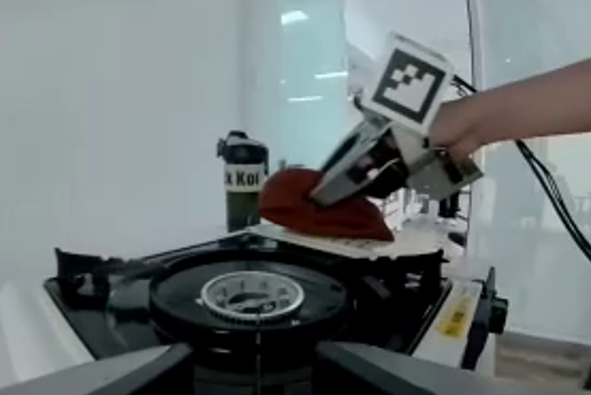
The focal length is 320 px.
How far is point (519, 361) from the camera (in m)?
1.326
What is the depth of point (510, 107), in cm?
24.6
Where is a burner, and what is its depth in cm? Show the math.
Pixel: (254, 295)
Edge pixels: (199, 296), (304, 296)
Size in pixels = 304 - 199 = 105 px
True size ~ 6.7 cm
Depth = focal length * true size / size in pixels = 320 * 6.7 / 105 = 20.4 cm
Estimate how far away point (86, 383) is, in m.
0.065
